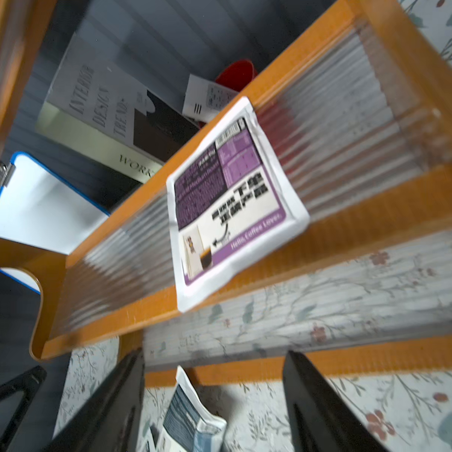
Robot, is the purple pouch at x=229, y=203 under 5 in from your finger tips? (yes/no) yes
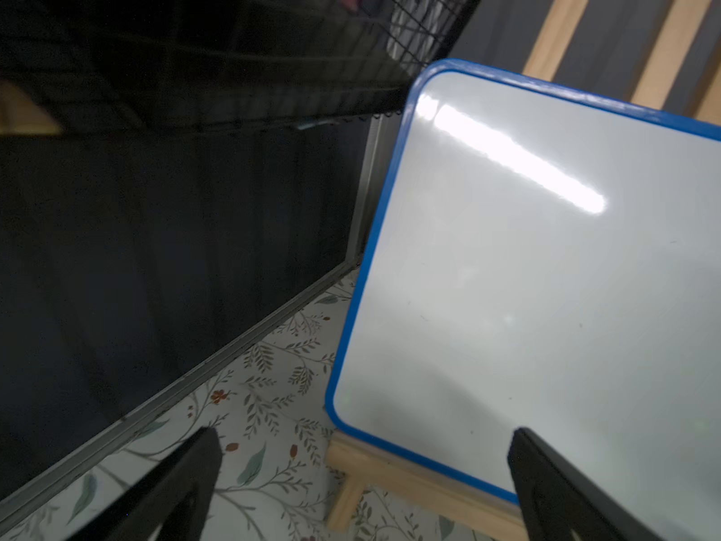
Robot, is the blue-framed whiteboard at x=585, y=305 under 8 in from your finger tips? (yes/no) yes
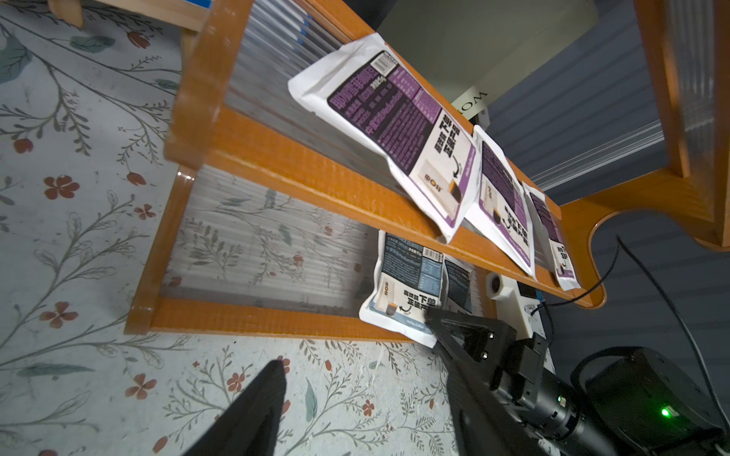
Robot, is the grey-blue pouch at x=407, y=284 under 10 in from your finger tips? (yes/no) yes
